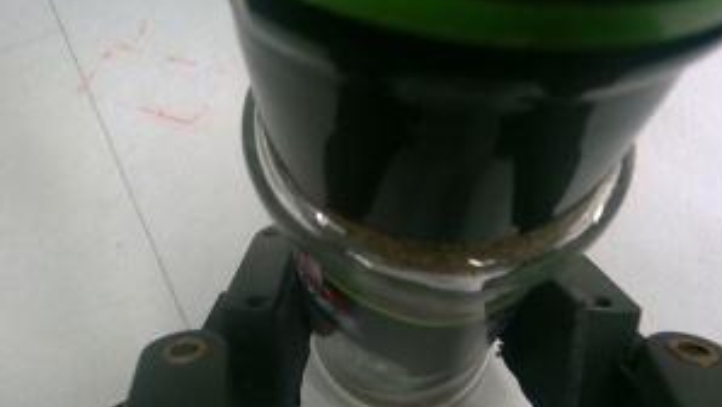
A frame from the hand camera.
Is the point at (282, 381) nearer than 3.6 inches to the camera or not?
1. No 2. Yes
-> 2
Is the point at (10, 158) nearer than 10 inches to the camera or not?
1. No 2. Yes
-> 2
Is the point at (59, 107) nearer than 15 inches to the camera or not?
1. No 2. Yes
-> 2
Is the point at (37, 274) nearer than 9 inches to the camera or not?
1. Yes 2. No
-> 1
